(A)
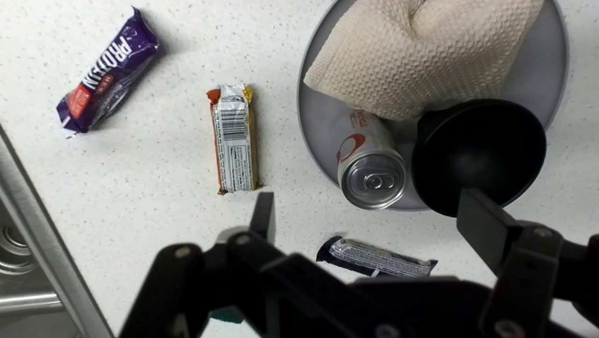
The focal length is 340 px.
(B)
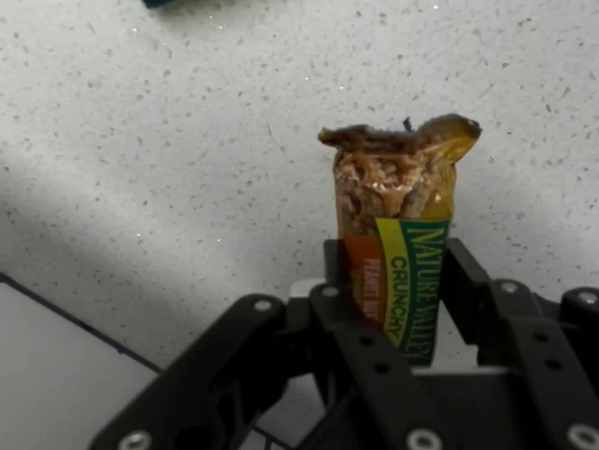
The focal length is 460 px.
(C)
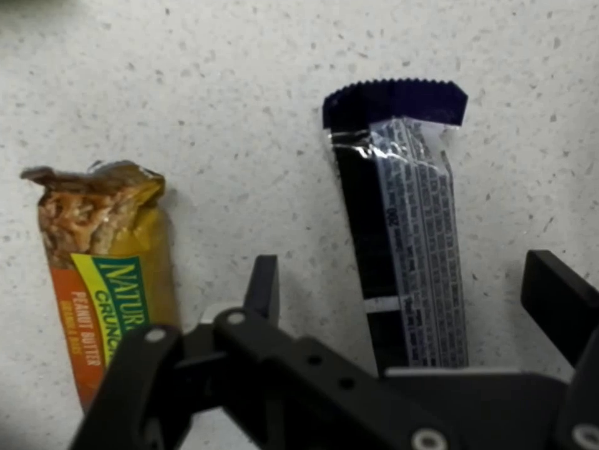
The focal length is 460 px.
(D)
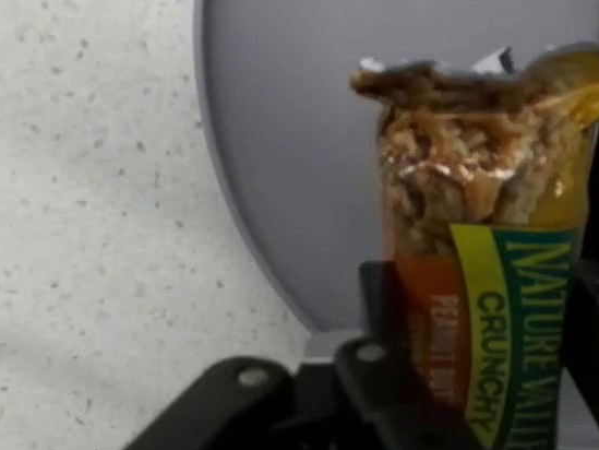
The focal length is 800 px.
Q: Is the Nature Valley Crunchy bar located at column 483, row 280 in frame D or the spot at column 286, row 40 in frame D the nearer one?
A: the Nature Valley Crunchy bar located at column 483, row 280 in frame D
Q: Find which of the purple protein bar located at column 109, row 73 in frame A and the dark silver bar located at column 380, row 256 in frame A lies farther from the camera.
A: the dark silver bar
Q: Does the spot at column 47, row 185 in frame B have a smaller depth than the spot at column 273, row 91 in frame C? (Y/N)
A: N
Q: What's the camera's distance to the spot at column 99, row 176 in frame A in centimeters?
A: 39.2 cm
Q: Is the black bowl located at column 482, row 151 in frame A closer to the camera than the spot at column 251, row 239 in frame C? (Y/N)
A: N
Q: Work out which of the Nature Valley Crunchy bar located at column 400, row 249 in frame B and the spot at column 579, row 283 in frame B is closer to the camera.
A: the Nature Valley Crunchy bar located at column 400, row 249 in frame B
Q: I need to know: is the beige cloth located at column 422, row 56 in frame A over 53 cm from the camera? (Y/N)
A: N
